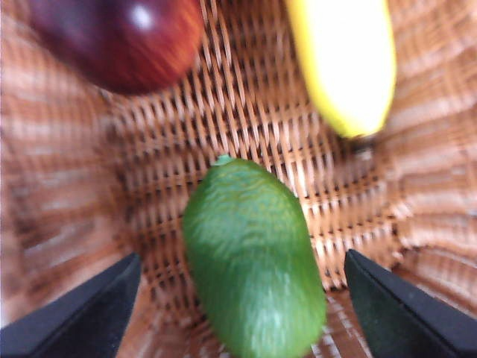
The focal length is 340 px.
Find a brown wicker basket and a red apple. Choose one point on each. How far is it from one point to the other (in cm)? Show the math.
Brown wicker basket: at (103, 167), depth ≈ 15.9 cm
Red apple: at (131, 46), depth ≈ 11.9 cm
Offset in the image plane ≈ 4.9 cm
Depth offset = 15.9 - 11.9 = 4.0 cm
Total distance = √(offset in the image plane² + depth offset²) = √(4.9² + 4.0²) = 6.3 cm
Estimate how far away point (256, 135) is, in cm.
16.9
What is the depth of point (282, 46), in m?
0.169
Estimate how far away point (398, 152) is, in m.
0.165
